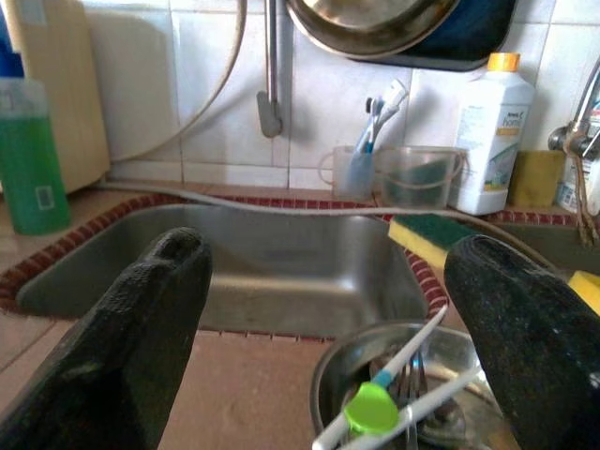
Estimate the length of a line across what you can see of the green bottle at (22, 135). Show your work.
Actual size ≈ 16.6 cm
Edge pixels: (11, 77), (42, 234)
Size in the image = √((42 − 11)² + (234 − 77)²) = 160 px
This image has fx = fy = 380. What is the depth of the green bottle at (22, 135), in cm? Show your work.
Distance from the camera = focal length × actual size / size in the image = 380 × 16.6 / 160 = 39.4 cm
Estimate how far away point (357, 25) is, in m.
0.49
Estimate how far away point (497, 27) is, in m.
0.51
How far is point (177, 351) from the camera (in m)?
0.08
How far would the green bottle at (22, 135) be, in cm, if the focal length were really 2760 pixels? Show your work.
Distance from the camera = focal length × actual size / size in the image = 2760 × 16.6 / 160 = 286.4 cm
